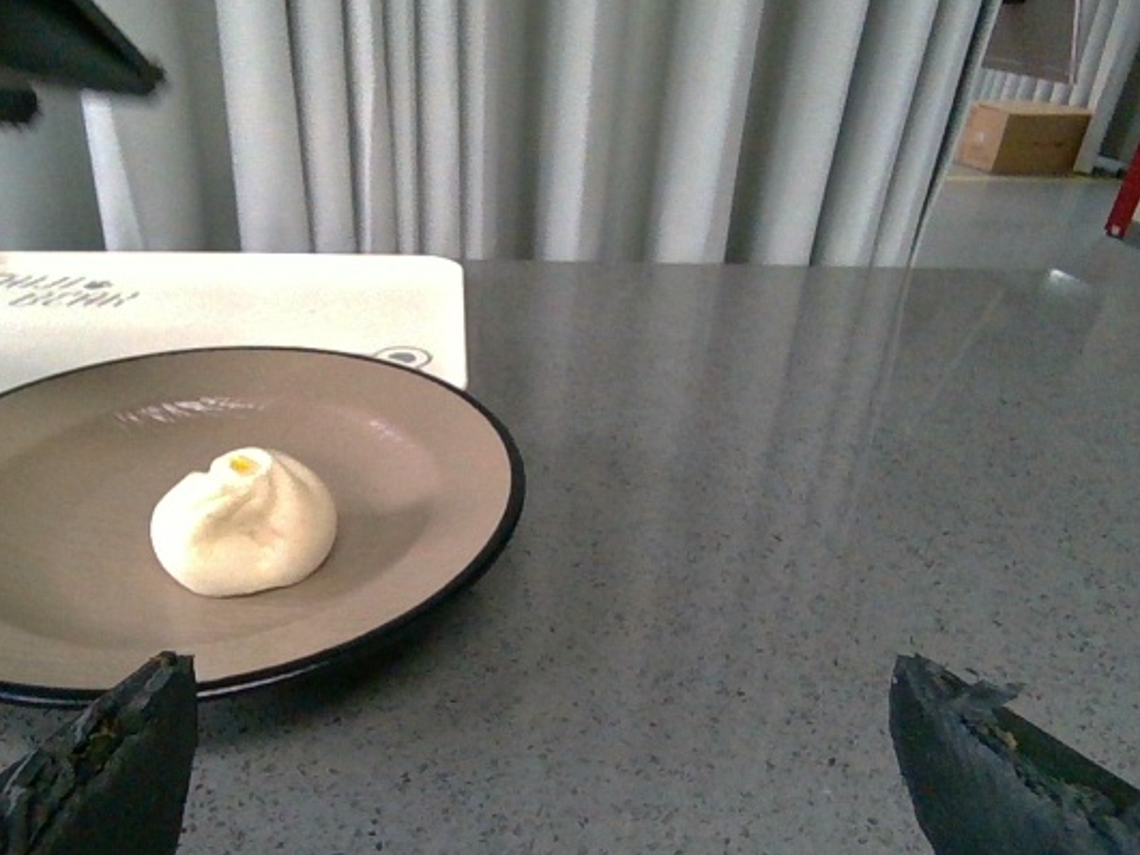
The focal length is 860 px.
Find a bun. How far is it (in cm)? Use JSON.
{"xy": [239, 525], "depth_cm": 26.3}
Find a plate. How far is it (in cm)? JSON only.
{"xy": [26, 563], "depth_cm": 29.3}
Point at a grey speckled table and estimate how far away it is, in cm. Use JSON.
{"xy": [801, 520], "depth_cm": 36.7}
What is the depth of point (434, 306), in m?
0.593
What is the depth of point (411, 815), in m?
0.231
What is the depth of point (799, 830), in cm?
22.8
